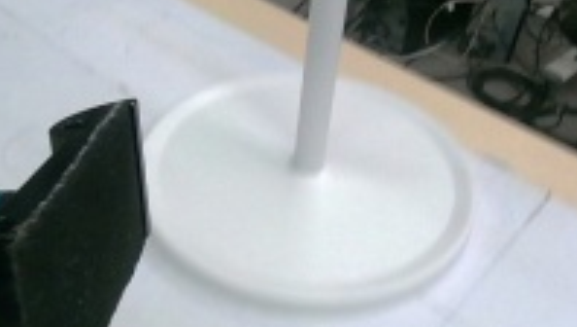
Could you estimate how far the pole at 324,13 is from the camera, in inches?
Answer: Roughly 12.9 inches.
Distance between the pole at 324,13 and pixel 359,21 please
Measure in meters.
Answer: The distance is about 1.533 meters.
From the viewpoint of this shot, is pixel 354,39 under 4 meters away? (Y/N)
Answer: Y
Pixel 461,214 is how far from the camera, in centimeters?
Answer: Roughly 37.3 centimeters.
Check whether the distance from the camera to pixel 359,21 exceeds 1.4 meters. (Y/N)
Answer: Y
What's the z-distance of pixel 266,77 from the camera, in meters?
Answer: Its depth is about 0.467 meters.
